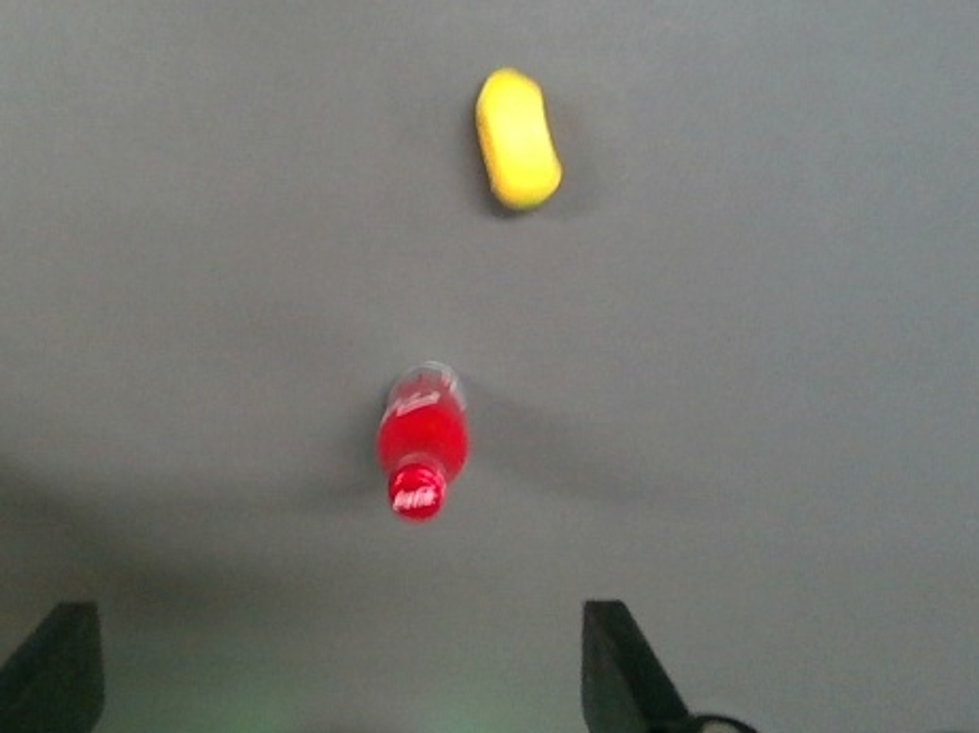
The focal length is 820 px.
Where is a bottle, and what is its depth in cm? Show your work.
Location: (423, 430)
Edge pixels: (376, 442), (468, 442)
Apparent size = 468 - 376 = 92 px
Actual size ≈ 5.4 cm
Distance from the camera = focal length × actual size / apparent size = 820 × 5.4 / 92 = 48.1 cm
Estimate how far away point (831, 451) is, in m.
0.57
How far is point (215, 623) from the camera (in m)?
0.62
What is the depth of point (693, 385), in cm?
56.6
